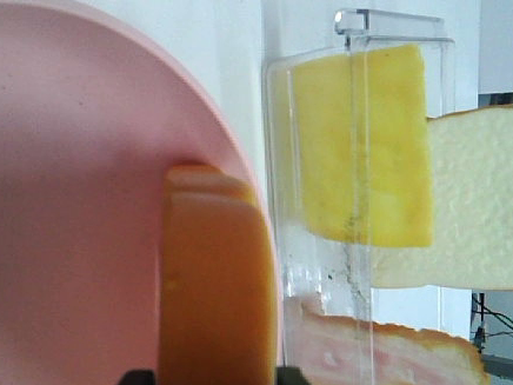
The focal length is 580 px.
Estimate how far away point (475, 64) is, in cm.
56.4
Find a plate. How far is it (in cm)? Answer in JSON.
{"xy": [11, 134], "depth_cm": 15.8}
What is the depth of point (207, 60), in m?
0.235
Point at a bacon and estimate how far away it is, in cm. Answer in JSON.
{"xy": [431, 377], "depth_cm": 24.9}
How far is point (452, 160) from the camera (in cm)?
32.6
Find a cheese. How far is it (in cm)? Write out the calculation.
Pixel: (384, 170)
Endpoints: (356, 54), (369, 241)
Size in pixels = √((369 − 356)² + (241 − 54)²) = 187 px
Physical size ≈ 7.7 cm
Distance from the camera = focal length × physical size / size in pixels = 580 × 7.7 / 187 = 23.9 cm
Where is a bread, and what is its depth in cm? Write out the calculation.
Pixel: (510, 164)
Endpoints: (478, 110), (478, 287)
Size in pixels = 287 − 110 = 177 px
Physical size ≈ 9.9 cm
Distance from the camera = focal length × physical size / size in pixels = 580 × 9.9 / 177 = 32.4 cm
